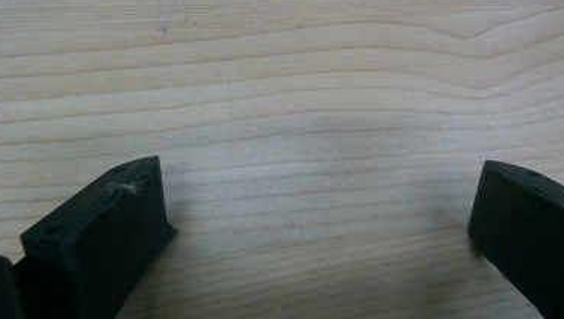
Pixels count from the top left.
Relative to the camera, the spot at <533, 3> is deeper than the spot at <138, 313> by forty-nine millimetres.
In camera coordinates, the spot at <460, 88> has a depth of one hundred twenty-one millimetres.
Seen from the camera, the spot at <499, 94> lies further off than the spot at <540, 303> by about fifty-five millimetres.
